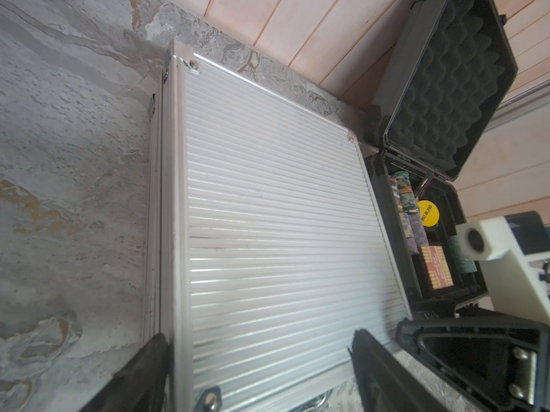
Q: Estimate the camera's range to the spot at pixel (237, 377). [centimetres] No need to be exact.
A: 10
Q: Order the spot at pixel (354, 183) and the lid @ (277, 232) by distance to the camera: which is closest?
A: lid @ (277, 232)
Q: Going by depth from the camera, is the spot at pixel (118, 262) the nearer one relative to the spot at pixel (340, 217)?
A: yes
